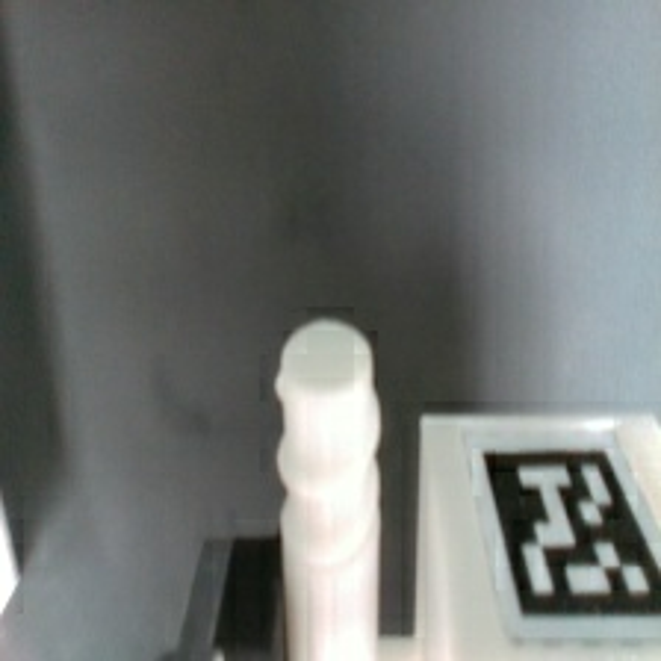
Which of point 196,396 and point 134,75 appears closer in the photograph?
point 134,75

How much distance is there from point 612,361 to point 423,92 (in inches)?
2.90

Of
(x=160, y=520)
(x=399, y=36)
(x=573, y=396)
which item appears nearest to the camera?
(x=399, y=36)

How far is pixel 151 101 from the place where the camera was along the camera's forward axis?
0.131 metres

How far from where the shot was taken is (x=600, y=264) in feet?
0.439

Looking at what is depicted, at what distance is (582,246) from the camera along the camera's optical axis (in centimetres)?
13.3

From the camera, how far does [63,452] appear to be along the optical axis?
16.1cm

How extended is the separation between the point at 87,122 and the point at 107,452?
0.063 m

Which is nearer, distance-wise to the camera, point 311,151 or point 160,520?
point 311,151

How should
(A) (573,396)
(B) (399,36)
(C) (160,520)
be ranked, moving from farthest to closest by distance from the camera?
(C) (160,520) > (A) (573,396) > (B) (399,36)

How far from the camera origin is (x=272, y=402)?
0.151 metres

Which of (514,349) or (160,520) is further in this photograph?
(160,520)

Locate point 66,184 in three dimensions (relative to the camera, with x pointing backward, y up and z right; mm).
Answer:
(-138, 23, -80)

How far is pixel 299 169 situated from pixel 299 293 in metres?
0.021

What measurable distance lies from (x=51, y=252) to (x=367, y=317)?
0.320 ft

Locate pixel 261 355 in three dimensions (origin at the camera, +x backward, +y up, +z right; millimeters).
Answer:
(-147, -5, -23)

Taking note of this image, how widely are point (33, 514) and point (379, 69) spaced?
14.9 centimetres

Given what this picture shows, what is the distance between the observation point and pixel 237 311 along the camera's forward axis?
0.144 metres

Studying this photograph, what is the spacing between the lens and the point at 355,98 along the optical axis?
0.127 metres

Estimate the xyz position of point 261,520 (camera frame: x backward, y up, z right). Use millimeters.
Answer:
(-163, -38, -26)

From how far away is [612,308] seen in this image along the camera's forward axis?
0.137 metres

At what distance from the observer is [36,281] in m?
0.147
